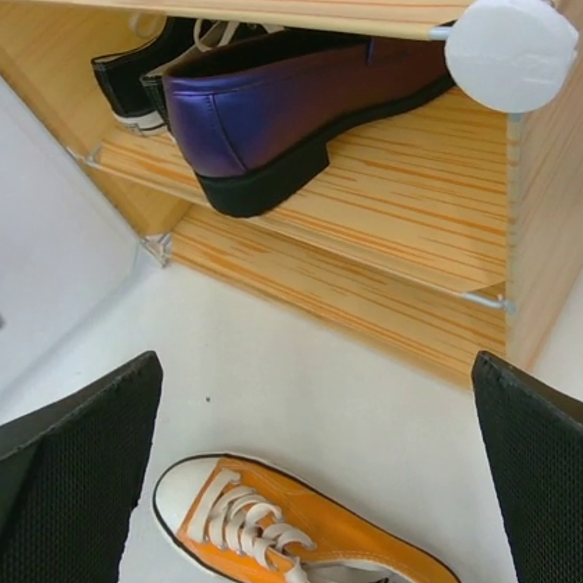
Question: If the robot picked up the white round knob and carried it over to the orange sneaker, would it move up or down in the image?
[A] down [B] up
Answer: [A]

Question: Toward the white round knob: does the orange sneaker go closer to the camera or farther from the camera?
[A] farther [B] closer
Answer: [B]

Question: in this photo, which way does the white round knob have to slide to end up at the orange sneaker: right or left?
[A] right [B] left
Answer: [B]

